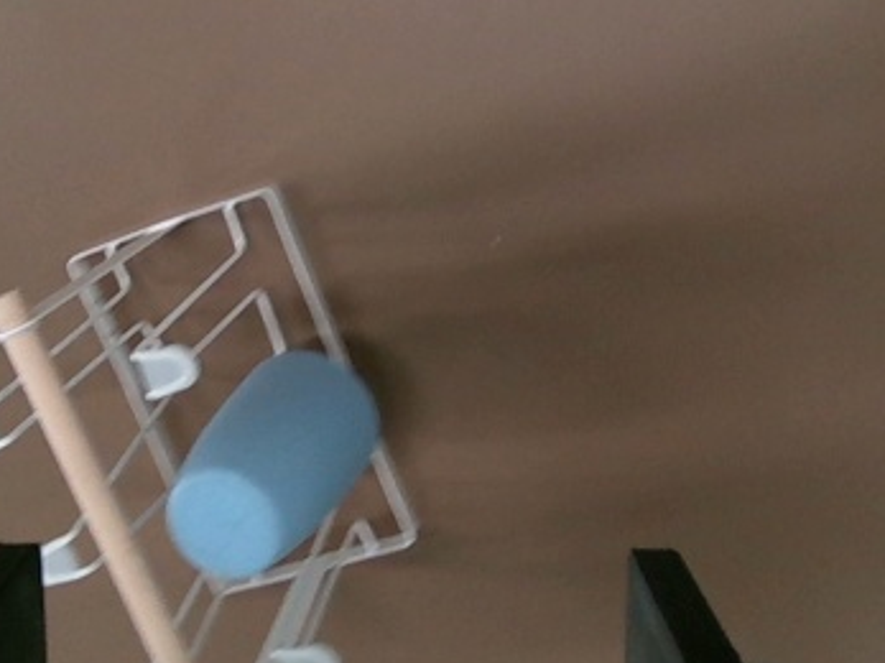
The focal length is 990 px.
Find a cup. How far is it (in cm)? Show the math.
Pixel: (269, 462)
Edge pixels: (213, 420), (331, 514)
Size in the image = sqrt((331 - 213)^2 + (514 - 420)^2) = 151 px
Real size: about 6.9 cm
Depth = focal length * real size / size in the image = 990 * 6.9 / 151 = 45.2 cm
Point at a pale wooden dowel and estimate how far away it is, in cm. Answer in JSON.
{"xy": [113, 549], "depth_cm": 41.0}
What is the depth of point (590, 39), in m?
0.49
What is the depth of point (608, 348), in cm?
53.1
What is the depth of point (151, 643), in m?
0.42
